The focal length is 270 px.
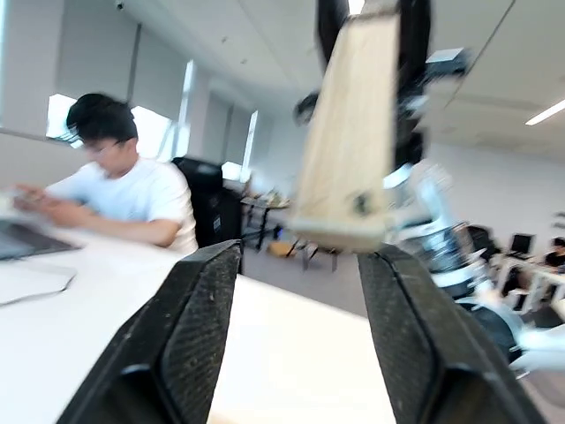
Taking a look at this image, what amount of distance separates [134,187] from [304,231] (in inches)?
42.60

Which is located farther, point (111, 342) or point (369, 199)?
point (369, 199)

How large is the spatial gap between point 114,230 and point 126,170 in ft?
0.817

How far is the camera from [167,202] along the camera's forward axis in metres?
0.967

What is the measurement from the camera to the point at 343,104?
107 millimetres

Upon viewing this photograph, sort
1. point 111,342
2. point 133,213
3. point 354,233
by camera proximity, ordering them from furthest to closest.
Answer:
1. point 133,213
2. point 354,233
3. point 111,342

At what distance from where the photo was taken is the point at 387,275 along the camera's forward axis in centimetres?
7.1

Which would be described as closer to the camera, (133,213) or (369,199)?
(369,199)

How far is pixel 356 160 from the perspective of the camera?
3.63 inches

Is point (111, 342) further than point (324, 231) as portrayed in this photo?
No

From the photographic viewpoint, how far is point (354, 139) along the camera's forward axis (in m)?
0.097

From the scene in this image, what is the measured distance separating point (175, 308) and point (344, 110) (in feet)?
0.302

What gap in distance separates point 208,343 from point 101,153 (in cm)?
109.0

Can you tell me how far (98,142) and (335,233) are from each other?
3.570ft

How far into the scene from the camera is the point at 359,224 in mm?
81

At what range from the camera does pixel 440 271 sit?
309 millimetres

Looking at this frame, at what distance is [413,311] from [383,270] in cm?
1.6

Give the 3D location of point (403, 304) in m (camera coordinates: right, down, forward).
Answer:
(0.026, 0.017, 0.062)

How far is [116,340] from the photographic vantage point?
0.055 meters

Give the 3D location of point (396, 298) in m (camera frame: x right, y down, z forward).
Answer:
(0.026, 0.017, 0.066)

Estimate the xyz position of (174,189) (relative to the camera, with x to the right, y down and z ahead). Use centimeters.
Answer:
(-43.5, -15.0, 100.0)

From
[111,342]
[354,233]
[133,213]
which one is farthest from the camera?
[133,213]

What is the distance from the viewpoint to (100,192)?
1001 millimetres
